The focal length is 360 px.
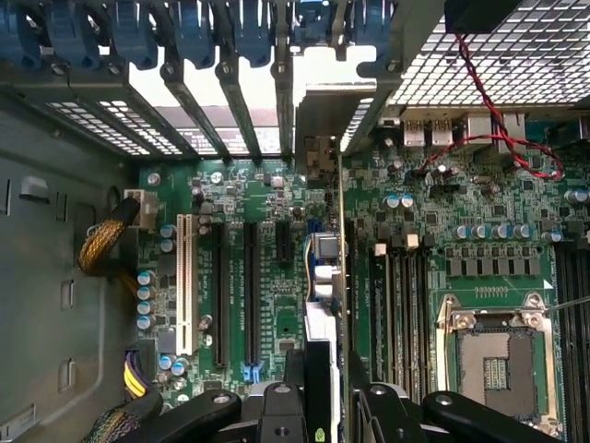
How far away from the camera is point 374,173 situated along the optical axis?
0.791 feet

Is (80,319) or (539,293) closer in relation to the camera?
(80,319)

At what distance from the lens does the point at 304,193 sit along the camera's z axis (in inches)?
9.48

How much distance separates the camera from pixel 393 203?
23.1 cm

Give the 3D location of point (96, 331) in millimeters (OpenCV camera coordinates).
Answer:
(-110, 59, 199)

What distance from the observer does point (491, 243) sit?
239 mm

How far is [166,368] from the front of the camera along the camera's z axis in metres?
0.224

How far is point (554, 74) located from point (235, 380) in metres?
0.243

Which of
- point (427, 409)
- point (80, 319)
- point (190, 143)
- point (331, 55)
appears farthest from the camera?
point (190, 143)

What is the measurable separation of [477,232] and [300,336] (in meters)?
0.133

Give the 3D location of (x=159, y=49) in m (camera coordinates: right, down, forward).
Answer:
(-0.049, -0.064, 0.131)

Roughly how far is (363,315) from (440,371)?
0.061 m

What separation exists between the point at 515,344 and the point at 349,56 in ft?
0.696

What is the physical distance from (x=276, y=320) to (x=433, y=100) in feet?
0.535

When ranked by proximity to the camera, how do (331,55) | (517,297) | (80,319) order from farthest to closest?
(517,297) → (80,319) → (331,55)

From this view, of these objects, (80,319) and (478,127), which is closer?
(80,319)

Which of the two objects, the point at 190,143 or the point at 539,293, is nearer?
the point at 190,143

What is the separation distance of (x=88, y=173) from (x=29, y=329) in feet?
0.278

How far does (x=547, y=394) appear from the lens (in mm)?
231

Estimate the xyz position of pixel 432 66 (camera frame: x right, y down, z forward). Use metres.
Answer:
(0.063, -0.072, 0.164)

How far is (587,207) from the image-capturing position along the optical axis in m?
0.241

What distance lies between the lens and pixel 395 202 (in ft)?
0.756

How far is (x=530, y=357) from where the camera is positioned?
0.232 meters
